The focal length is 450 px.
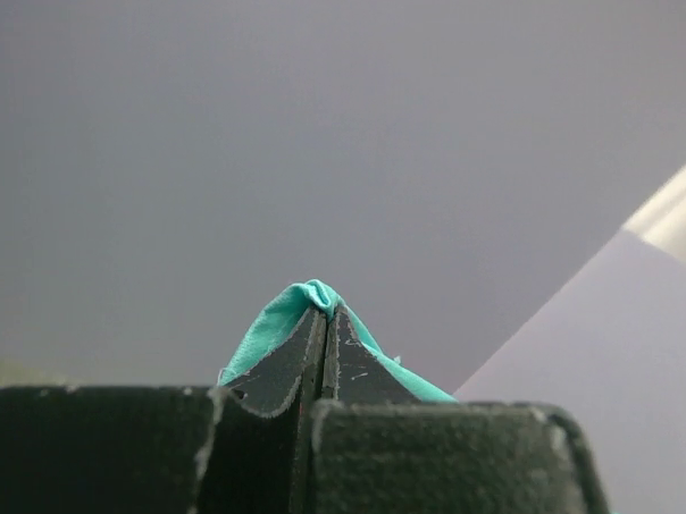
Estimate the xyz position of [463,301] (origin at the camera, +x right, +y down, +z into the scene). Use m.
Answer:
(0.258, 0.094, 0.943)

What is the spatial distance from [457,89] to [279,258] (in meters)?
0.396

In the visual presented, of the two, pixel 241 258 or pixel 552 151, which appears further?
pixel 552 151

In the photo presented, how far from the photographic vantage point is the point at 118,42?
0.544 metres

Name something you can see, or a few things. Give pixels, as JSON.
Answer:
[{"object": "cloth", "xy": [284, 316]}]

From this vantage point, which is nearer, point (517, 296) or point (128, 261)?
point (128, 261)

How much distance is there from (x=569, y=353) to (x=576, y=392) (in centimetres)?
8.4

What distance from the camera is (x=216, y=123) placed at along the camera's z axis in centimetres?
62.3

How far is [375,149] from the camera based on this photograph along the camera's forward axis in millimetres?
708

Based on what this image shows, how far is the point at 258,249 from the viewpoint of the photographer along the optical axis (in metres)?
0.741

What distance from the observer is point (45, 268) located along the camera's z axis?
2.165 feet

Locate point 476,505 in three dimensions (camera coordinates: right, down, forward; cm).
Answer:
(0.9, 1.6, 2.9)

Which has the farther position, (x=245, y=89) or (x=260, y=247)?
(x=260, y=247)

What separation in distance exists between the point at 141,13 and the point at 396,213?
1.545 ft

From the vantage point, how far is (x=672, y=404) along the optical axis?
30.67 inches

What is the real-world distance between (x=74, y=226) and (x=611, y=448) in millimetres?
986

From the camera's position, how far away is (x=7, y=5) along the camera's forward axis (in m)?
0.499

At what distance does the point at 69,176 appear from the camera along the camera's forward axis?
1.982 ft
